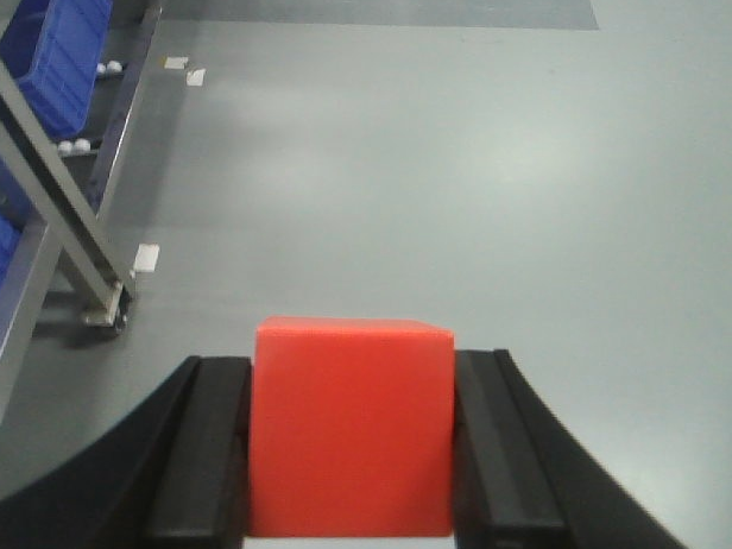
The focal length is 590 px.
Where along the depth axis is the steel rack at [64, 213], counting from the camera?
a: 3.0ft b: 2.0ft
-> a
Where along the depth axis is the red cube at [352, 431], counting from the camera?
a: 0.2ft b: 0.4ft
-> b
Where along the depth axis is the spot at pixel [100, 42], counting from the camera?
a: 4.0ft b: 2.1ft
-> a
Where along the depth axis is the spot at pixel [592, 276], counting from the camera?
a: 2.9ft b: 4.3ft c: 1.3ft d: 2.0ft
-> b
